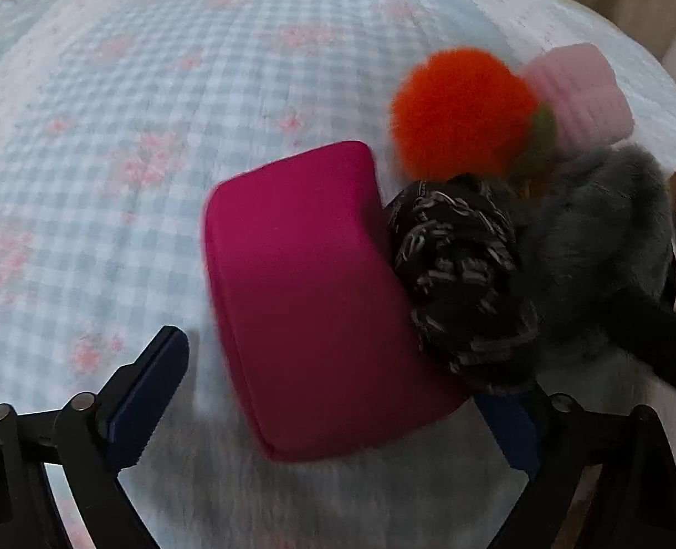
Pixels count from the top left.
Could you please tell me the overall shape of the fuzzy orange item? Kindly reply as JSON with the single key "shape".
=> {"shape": "round"}
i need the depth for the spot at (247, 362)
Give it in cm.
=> Around 9.0 cm.
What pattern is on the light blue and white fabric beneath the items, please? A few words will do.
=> Gingham checks with pink flowers
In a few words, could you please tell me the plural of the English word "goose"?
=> Geese
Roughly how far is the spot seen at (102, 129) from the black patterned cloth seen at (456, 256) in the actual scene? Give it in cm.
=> Around 19.5 cm.
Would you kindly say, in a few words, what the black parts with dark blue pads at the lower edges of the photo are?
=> The gripper's jaws
